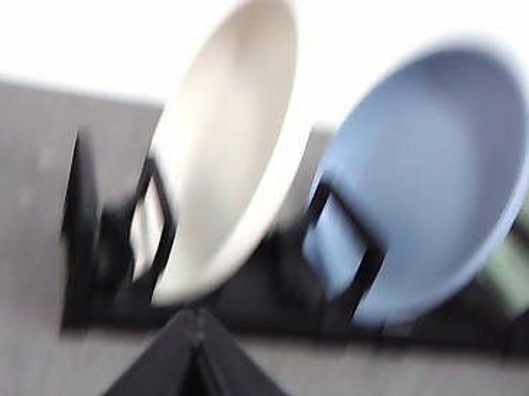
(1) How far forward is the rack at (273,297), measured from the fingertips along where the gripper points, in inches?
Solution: About 12.2 in.
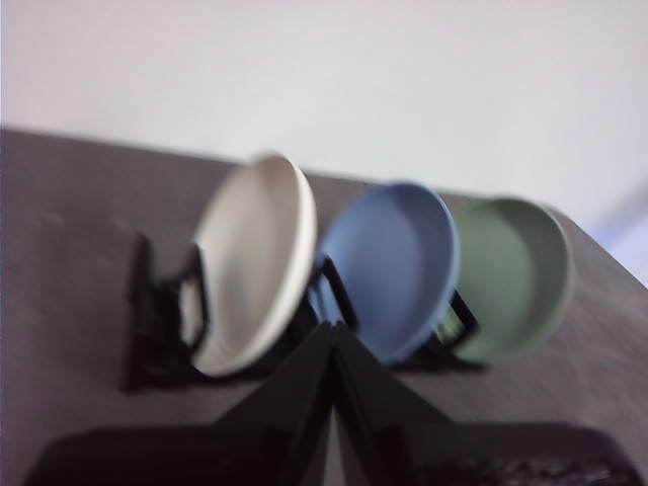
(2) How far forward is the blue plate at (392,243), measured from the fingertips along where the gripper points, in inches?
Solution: About 14.3 in.
